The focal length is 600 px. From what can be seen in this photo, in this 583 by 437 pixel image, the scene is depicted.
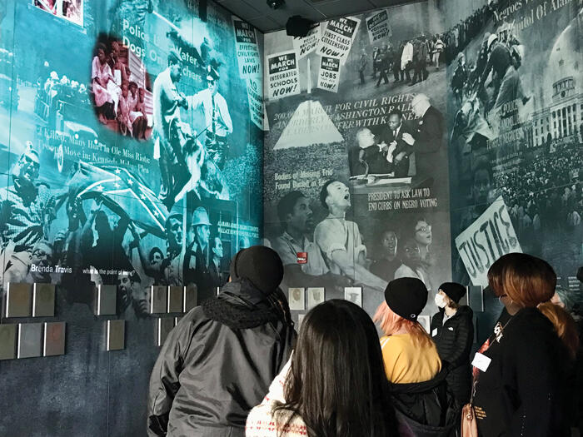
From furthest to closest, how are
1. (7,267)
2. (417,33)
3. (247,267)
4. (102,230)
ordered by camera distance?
(417,33)
(102,230)
(7,267)
(247,267)

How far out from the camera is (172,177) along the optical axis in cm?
727

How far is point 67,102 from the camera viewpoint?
595 cm

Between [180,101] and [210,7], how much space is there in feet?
5.50

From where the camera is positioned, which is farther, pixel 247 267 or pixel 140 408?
pixel 140 408

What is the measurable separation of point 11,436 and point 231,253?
147 inches

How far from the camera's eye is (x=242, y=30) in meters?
8.91

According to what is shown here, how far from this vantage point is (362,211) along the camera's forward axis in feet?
27.3

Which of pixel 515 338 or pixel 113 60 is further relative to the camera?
pixel 113 60

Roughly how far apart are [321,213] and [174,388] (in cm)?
597

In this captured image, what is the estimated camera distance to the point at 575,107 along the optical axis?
5.65 m

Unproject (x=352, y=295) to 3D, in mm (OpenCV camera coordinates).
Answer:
(844, 1068, 8250)

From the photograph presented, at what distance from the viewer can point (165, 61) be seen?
24.0ft

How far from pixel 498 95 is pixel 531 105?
60 cm

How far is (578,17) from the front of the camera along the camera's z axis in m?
5.59

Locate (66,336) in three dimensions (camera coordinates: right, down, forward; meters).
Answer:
(-2.16, 1.14, 5.75)

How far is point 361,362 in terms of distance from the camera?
150 centimetres

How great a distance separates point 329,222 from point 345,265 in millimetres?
664

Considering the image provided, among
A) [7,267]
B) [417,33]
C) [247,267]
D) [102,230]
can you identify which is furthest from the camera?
[417,33]

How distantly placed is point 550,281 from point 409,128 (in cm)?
538

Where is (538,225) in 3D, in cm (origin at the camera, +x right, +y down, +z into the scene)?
(252, 7, 610)

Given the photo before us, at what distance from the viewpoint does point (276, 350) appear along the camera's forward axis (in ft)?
8.70
